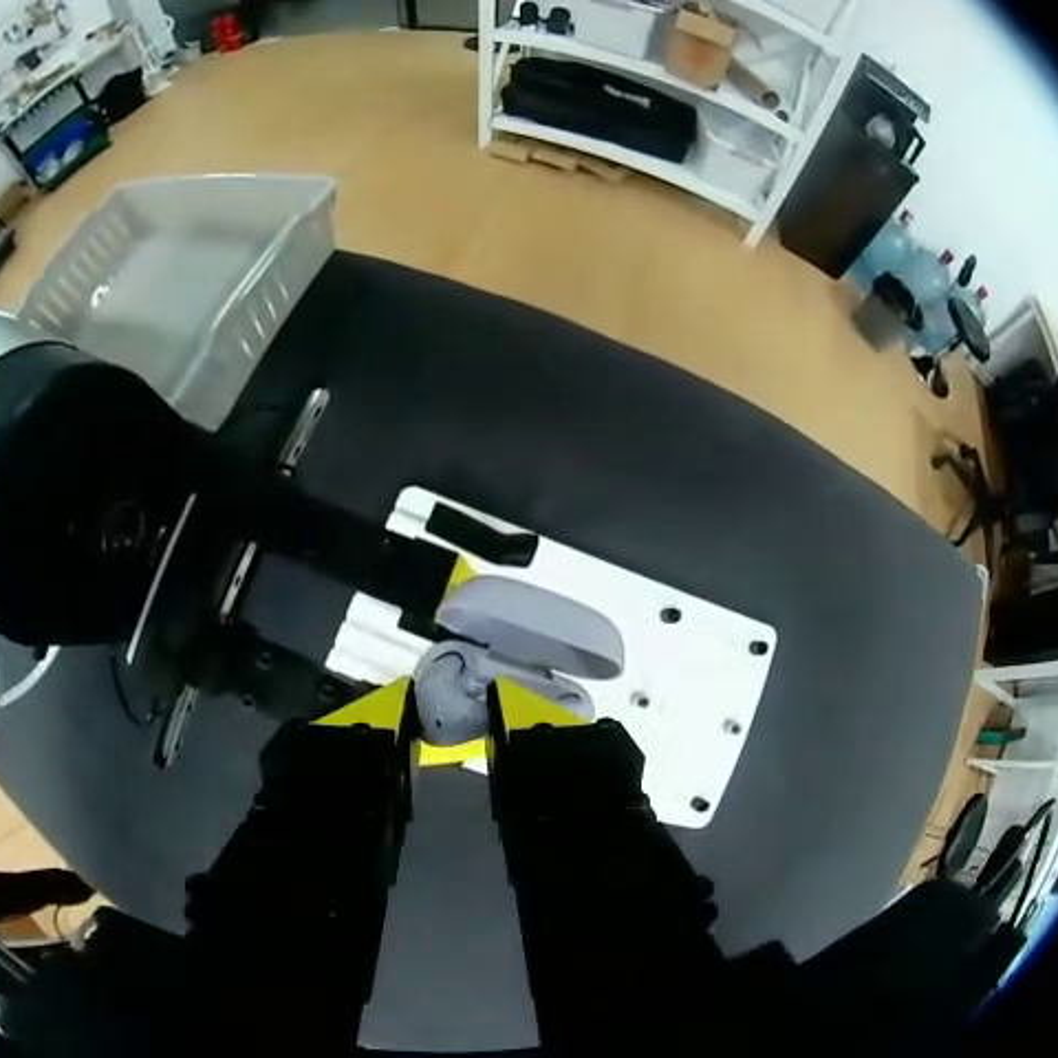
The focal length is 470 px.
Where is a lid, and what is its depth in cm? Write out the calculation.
Location: (530, 627)
Endpoints: (445, 597), (623, 657)
Size in the image = sqrt((623 - 445)^2 + (657 - 597)^2) = 188 px
Actual size: about 4.7 cm
Distance = focal length * actual size / size in the image = 470 * 4.7 / 188 = 11.8 cm
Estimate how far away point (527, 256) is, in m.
1.30
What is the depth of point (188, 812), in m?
0.25
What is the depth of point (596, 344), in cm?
35.6
